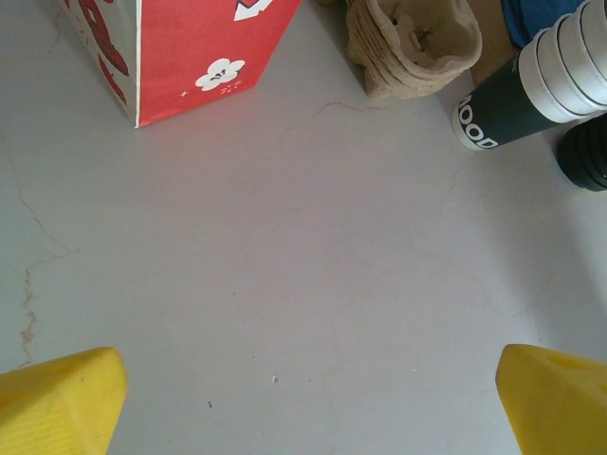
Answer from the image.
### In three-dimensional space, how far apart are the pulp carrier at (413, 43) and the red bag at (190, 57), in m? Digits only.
0.229

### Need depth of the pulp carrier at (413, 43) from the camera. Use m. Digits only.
0.352

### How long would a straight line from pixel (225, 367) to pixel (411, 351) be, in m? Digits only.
0.166

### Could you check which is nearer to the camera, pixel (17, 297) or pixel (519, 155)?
pixel (17, 297)

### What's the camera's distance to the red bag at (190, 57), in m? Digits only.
0.218

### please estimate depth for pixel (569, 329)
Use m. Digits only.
0.419

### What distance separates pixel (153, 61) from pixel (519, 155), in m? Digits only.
0.422

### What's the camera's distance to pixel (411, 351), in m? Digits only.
0.332

